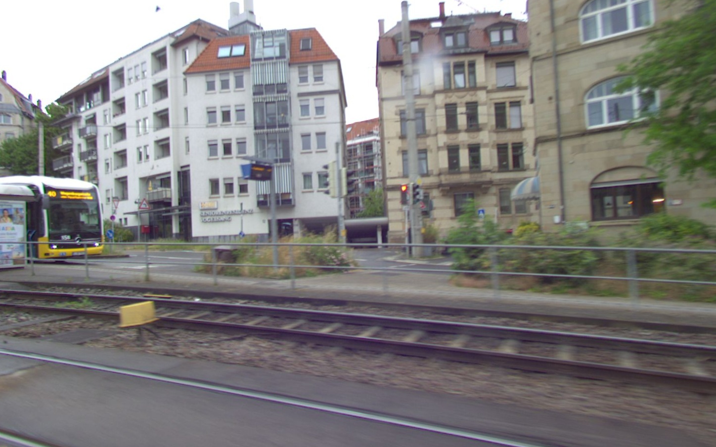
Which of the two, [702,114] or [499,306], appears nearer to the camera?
[499,306]

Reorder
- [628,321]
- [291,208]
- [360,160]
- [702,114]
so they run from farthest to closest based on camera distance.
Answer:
[360,160], [291,208], [702,114], [628,321]

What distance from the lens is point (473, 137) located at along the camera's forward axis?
1545 inches

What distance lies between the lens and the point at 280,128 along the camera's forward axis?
131 feet

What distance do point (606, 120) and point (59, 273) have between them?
20.0 m

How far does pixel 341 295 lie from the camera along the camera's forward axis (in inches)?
377

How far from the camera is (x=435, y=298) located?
31.1 feet

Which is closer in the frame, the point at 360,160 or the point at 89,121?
the point at 89,121

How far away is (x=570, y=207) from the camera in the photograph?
2063cm

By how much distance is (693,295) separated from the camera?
31.2ft

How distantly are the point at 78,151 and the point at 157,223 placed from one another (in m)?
17.4

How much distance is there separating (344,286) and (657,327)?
6062 mm

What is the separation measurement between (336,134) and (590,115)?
75.1ft

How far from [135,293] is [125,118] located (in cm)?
4551

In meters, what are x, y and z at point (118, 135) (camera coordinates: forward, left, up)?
(51.71, 26.17, 9.41)

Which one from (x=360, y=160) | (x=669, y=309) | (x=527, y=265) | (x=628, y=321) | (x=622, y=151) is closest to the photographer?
(x=628, y=321)

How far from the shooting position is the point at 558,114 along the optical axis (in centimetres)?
2085

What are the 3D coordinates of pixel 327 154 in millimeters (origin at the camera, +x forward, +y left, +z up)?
(40499, 2546, 5548)

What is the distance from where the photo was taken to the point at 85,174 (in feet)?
184

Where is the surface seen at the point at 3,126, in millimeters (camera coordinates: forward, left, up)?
(66165, 50964, 13514)

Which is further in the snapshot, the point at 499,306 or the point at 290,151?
the point at 290,151

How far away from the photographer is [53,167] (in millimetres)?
59297

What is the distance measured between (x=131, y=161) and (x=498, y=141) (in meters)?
35.5
